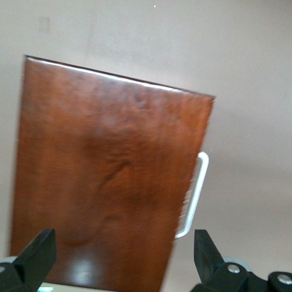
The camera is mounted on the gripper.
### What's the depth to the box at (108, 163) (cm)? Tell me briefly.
About 33.6 cm from the camera.

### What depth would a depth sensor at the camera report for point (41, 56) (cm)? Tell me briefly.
Approximately 49.0 cm.

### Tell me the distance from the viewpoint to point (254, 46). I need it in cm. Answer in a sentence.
It's about 51.6 cm away.

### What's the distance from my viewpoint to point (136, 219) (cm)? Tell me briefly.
Roughly 35.9 cm.

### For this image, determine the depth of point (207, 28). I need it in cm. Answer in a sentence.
The camera is 50.1 cm from point (207, 28).

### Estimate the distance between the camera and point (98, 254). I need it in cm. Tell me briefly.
Roughly 37.0 cm.

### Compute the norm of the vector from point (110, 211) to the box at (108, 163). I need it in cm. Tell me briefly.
Estimated: 7.5 cm.

